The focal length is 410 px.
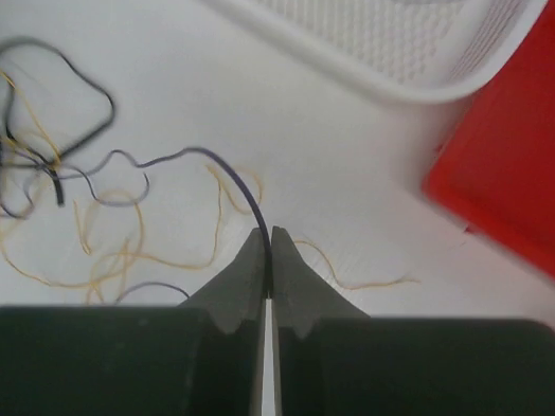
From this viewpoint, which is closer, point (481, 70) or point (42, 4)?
point (481, 70)

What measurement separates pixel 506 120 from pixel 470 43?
8.4cm

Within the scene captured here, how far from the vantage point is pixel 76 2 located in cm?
41.5

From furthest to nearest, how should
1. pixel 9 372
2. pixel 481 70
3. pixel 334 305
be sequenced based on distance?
pixel 481 70
pixel 334 305
pixel 9 372

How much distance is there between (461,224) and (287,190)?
17.3 centimetres

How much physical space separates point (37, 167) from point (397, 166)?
35.9cm

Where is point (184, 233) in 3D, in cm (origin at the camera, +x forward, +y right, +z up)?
(40.4, -9.1, -2.5)

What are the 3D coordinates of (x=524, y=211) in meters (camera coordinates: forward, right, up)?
(0.405, 0.241, -0.003)

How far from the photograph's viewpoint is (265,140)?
16.12 inches

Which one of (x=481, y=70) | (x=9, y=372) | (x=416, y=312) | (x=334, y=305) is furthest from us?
(x=416, y=312)

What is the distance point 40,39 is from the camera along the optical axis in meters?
0.413

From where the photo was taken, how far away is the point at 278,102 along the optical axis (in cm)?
41.1

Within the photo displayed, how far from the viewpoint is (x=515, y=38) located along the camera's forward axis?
12.98 inches

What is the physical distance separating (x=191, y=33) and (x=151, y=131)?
109 millimetres

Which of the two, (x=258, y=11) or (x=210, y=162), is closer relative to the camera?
(x=258, y=11)

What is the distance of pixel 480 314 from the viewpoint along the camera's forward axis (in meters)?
0.403

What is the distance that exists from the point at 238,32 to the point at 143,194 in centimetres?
19.0

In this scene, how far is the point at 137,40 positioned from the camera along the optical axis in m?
0.413

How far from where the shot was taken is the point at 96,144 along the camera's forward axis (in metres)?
0.408

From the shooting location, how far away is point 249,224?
1.331 feet

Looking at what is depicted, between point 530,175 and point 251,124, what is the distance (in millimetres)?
279

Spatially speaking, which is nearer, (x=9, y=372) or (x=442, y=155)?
(x=9, y=372)

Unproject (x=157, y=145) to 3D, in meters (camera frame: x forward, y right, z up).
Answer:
(0.408, -0.120, 0.063)
